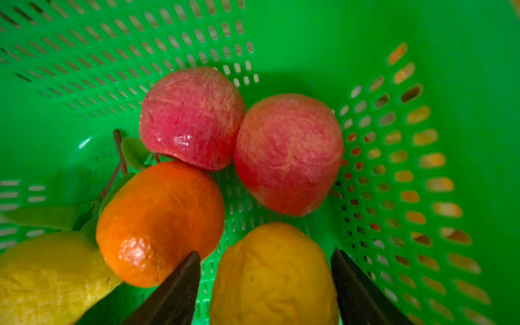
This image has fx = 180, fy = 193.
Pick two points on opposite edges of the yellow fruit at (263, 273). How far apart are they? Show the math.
Actual size ~ 5.1 cm
Opposite edges: (216, 273), (331, 273)
Size in the image = 331 - 216 = 115 px
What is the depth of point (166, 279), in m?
0.074
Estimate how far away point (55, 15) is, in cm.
8.2
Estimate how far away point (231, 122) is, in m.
0.100
